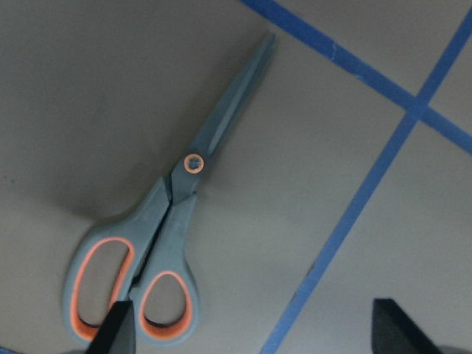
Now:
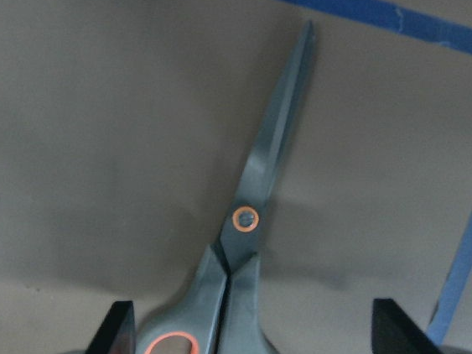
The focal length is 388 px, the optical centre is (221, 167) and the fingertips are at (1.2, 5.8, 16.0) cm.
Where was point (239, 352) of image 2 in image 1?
[164, 264]
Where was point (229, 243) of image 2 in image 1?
[177, 179]
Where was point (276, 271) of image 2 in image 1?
[205, 210]
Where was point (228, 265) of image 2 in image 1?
[172, 196]
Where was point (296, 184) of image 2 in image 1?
[237, 149]
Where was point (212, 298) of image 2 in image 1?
[154, 217]
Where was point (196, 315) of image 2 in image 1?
[139, 228]
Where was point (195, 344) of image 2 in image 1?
[132, 250]
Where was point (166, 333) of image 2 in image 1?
[111, 237]
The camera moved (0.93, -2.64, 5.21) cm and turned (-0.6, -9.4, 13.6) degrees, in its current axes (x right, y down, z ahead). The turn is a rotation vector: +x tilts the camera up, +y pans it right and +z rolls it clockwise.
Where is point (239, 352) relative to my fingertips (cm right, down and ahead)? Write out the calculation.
In image 1: (164, 264)
Lens distortion: small
With the camera's turn undone = (164, 264) rotated by (0.6, 9.4, -13.6) degrees = (251, 262)
Parallax in y = 262 - 352 = -90 px
Pixels from centre = 262 - 167 = 95 px
Depth = (focal length * move down - pixels from centre * move ahead) / parallax = (388 * (-2.64) - 95 * 5.21) / (-90) = (-1024.32 - 494.95) / (-90) = -1519.27 / (-90) = 16.9 cm
Right of the camera = (x - centre x) * depth / focal length = (239 - 221) * 16.9 / 388 = 0.8 cm
Down from the camera = (y - centre y) * depth / focal length = (352 - 167) * 16.9 / 388 = 8.1 cm
Offset = (right, down, depth) - fingertips = (0.8, 8.1, 16.9) - (1.2, 5.8, 16.0) = (-0.4, 2.3, 0.9) cm
Would the fingertips close on that exact spot? no
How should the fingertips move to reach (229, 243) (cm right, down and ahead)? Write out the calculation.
In image 1: (177, 179)
Lens distortion: small
With the camera's turn undone = (177, 179) rotated by (0.6, 9.4, -13.6) degrees = (244, 177)
Parallax in y = 177 - 243 = -66 px
Pixels from centre = 177 - 167 = 10 px
Depth = (focal length * move down - pixels from centre * move ahead) / parallax = (388 * (-2.64) - 10 * 5.21) / (-66) = (-1024.32 - 52.1) / (-66) = -1076.42 / (-66) = 16.3 cm
Right of the camera = (x - centre x) * depth / focal length = (229 - 221) * 16.3 / 388 = 0.3 cm
Down from the camera = (y - centre y) * depth / focal length = (243 - 167) * 16.3 / 388 = 3.2 cm
Offset = (right, down, depth) - fingertips = (0.3, 3.2, 16.3) - (1.2, 5.8, 16.0) = (-0.9, -2.6, 0.3) cm
Would the fingertips close on that exact spot? no
